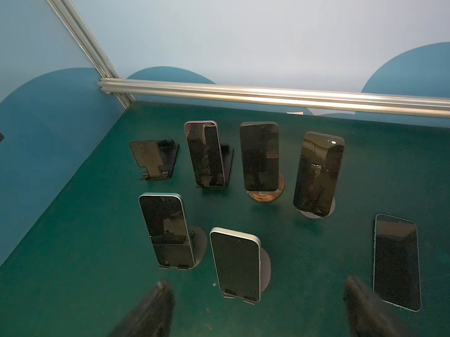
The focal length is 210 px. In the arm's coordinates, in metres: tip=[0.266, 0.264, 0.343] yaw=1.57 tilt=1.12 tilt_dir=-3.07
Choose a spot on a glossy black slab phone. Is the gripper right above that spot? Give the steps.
Glossy black slab phone: pixel (319, 171)
Going straight down, the gripper lands at: (280, 327)
Offset right in the picture ≈ 0.091 m
Offset up in the picture ≈ 0.212 m
Picture right, in the arm's axes = (cos(yaw), sin(yaw)) = (cos(1.57), sin(1.57)) = (0.001, 1.000)
Picture up, in the arm's axes = (-sin(yaw), cos(yaw)) = (-1.000, 0.001)
Move = offset right × picture right + offset up × picture up = 0.091 × (0.001, 1.000) + 0.212 × (-1.000, 0.001) = (-0.212, 0.091) m
Target = tip + move = (0.266, 0.264) + (-0.212, 0.091) = (0.054, 0.355) m
Length of the move = √((-0.212)² + 0.091²) = 0.231 m
Lined up (within 0.02 m)? 0.231 ≥ 0.02, so no
